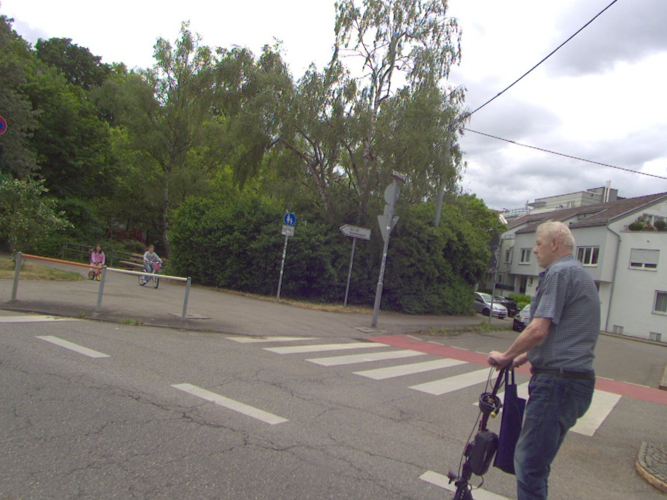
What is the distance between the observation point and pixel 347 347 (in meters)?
10.7

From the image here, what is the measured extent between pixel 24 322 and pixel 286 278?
1050 centimetres

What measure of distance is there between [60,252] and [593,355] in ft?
94.6

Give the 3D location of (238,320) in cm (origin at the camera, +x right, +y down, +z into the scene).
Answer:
(-219, 158, 1160)

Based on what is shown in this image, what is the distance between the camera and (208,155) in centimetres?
3370

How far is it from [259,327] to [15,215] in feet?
31.7

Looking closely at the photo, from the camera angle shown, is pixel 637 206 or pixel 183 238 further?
pixel 637 206

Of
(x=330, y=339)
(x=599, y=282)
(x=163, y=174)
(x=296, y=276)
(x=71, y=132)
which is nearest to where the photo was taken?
(x=599, y=282)

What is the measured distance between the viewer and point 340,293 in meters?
19.9

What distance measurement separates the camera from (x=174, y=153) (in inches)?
1224

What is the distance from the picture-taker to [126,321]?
964cm

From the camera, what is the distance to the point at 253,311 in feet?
43.5

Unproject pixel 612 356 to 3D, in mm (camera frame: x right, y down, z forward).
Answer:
(1348, 496, 2313)

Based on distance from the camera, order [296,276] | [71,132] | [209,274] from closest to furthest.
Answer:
[296,276] → [209,274] → [71,132]

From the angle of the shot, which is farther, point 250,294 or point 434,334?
point 250,294

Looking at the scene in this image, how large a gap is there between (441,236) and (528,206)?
5294cm

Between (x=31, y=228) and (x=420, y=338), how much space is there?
12589 millimetres

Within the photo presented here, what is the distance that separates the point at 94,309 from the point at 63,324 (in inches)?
56.5

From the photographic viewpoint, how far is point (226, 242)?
19.2m

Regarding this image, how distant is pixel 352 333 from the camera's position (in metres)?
12.9

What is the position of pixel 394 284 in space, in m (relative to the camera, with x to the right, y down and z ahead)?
(2.47, 1.36, 19.90)

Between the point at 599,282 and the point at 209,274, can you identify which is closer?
the point at 599,282

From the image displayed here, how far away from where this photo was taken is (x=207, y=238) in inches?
794
